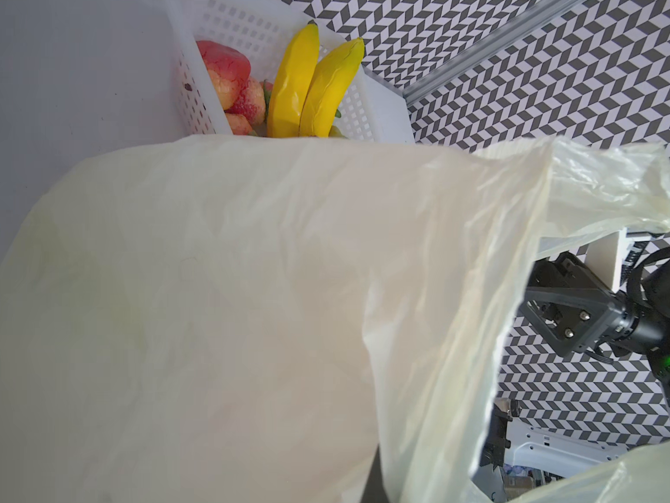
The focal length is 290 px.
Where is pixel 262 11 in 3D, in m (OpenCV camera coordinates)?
(-0.069, -0.233, 0.344)

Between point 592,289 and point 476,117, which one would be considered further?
point 476,117

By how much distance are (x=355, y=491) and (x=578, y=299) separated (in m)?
0.249

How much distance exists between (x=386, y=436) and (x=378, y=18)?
670mm

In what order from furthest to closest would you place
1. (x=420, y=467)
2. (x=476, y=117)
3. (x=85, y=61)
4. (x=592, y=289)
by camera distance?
(x=476, y=117), (x=85, y=61), (x=592, y=289), (x=420, y=467)

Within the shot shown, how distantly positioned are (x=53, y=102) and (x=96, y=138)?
0.102 ft

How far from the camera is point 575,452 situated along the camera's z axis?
38.5cm

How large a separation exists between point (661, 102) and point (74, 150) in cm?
88.2

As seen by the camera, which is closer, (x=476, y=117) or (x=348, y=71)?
(x=348, y=71)

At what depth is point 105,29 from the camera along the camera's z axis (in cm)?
34.2

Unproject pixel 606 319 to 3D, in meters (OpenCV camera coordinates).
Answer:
(0.248, 0.056, 0.223)

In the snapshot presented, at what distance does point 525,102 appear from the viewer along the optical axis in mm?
637

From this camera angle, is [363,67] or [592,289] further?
[363,67]

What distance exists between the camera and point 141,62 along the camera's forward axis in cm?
35.6

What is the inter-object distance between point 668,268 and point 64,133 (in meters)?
0.559

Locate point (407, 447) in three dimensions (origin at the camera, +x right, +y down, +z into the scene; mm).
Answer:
(20, 51, 75)

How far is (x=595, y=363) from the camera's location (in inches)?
22.92

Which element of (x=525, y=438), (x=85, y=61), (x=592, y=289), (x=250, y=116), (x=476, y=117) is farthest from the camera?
(x=476, y=117)

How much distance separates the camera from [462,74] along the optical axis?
0.726m

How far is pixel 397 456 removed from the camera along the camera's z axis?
0.069 meters

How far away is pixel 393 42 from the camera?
24.77 inches

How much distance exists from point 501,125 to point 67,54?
74.5cm

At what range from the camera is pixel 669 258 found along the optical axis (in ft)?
0.789
